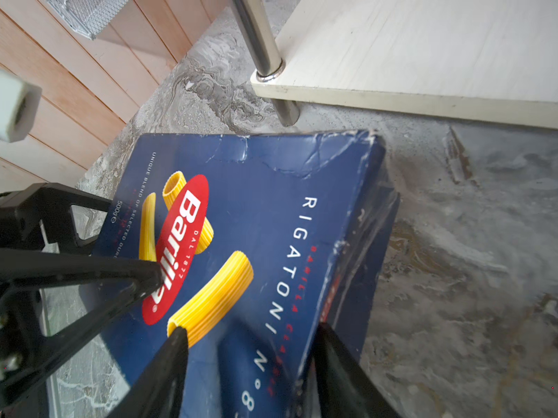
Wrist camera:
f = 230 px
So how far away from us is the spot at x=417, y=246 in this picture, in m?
0.19 m.
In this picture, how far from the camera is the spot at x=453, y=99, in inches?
6 in.
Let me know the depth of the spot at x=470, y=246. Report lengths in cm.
18 cm.
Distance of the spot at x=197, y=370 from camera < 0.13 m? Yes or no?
Yes.
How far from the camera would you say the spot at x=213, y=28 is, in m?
0.47 m.
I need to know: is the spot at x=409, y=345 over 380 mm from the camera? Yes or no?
No.
